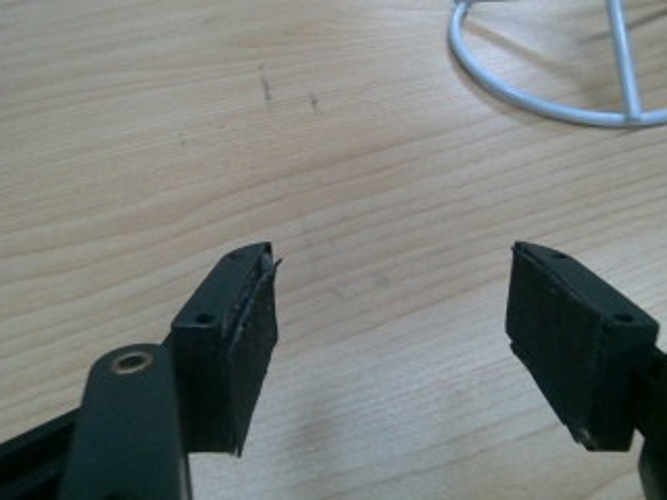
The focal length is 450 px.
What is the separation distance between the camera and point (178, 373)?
7.3 cm

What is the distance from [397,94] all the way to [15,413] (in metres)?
0.195

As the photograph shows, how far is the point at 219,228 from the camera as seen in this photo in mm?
180

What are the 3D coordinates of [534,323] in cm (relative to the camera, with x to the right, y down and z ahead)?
(4.0, 1.5, 8.9)

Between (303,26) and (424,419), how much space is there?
0.218 metres

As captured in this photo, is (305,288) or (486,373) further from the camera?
(305,288)

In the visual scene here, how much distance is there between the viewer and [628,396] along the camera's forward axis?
0.071m

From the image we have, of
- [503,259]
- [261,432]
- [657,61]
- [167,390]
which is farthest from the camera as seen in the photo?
[657,61]

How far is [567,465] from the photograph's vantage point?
0.403ft

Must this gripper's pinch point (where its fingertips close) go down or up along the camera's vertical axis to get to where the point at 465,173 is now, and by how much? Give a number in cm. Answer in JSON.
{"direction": "up", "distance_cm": 3.9}

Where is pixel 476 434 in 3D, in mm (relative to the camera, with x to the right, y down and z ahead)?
(42, 54, 130)

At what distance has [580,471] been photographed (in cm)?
12.2

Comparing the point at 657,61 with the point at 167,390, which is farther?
the point at 657,61

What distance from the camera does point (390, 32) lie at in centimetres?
24.4

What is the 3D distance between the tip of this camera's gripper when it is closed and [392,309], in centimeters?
4.4

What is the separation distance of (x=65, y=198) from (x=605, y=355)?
205 mm

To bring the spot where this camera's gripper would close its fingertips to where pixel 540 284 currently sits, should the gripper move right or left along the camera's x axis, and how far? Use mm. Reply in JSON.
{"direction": "right", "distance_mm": 28}

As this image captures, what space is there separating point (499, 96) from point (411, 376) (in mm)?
139

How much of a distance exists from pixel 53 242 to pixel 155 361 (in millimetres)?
145

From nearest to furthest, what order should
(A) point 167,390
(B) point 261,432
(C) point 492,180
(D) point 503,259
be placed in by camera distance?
1. (A) point 167,390
2. (B) point 261,432
3. (D) point 503,259
4. (C) point 492,180

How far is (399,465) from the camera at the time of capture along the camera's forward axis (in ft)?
0.417

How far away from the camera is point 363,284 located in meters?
0.161

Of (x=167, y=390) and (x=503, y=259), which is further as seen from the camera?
(x=503, y=259)

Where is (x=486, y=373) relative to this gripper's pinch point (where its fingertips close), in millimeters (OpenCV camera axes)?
(35, 31, 26)

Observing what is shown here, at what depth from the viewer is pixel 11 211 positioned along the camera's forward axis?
19.4 cm

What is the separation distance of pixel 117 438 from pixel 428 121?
0.599 ft

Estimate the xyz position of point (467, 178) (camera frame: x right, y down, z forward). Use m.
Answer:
(0.055, -0.029, 0.183)
